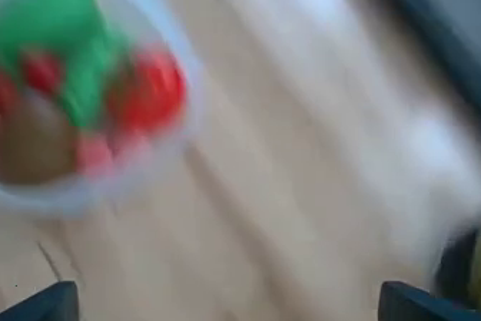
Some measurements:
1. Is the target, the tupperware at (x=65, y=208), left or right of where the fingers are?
left
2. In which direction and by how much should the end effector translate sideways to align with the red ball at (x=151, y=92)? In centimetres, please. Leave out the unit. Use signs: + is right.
-4.1
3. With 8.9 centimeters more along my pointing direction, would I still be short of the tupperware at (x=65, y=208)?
yes
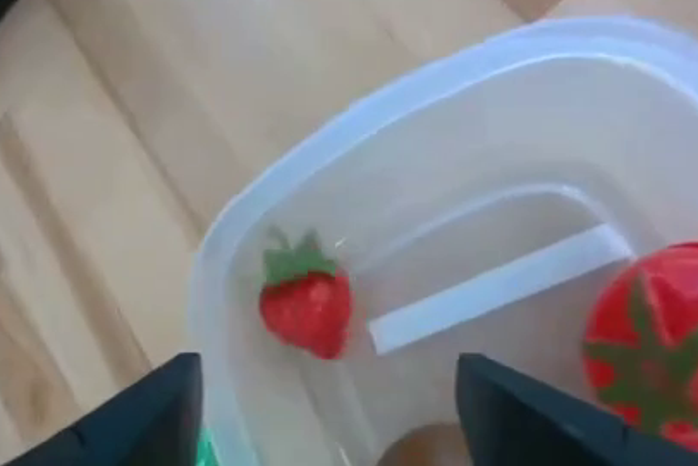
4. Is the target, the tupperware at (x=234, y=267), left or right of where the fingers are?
left
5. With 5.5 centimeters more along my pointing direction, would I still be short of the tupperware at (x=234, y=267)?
yes
